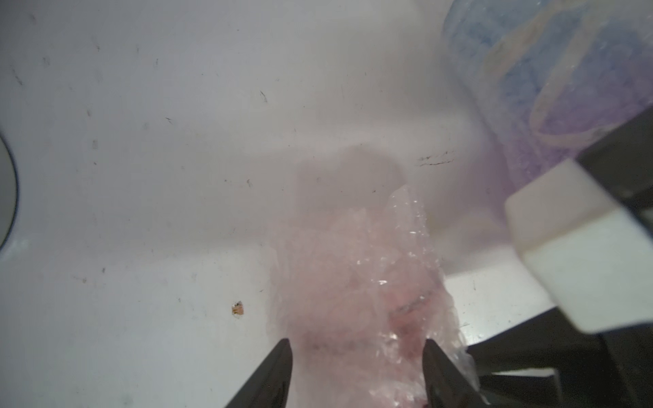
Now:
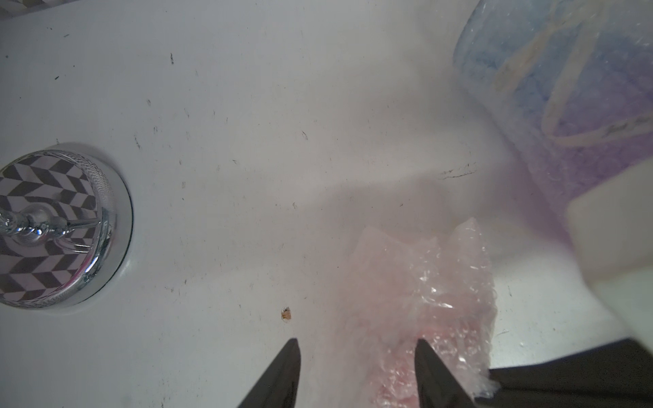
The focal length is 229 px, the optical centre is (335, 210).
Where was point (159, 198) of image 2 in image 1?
[59, 160]
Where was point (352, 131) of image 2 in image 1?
[324, 98]
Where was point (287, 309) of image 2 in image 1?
[238, 303]
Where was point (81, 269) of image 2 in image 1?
out of view
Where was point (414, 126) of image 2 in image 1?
[394, 101]
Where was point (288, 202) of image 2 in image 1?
[243, 178]
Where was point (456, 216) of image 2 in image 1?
[430, 206]
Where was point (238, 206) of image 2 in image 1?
[176, 179]
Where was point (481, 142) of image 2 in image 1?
[462, 128]
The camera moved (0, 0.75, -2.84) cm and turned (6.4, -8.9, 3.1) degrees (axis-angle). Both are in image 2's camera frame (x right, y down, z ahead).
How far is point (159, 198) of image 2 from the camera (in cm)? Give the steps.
Match in image 1: (59, 160)
Lens distortion: small
Without the rotation = (59, 160) rotated by (-6.4, 8.9, -3.1) degrees = (134, 203)
Shift in x = 134 - 159 = -25 px
Pixels from centre = 134 - 335 = -201 px
Depth = (focal length * move right - pixels from centre * move ahead) / shift = (229 * 0 - (-201) * (-2.84)) / (-25) = (0 - 570.84) / (-25) = -570.84 / (-25) = 22.8 cm
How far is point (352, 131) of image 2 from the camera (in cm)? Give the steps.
Match in image 1: (324, 98)
Lens distortion: small, but non-square pixels can throw off triangulation
Depth ~ 22.5 cm
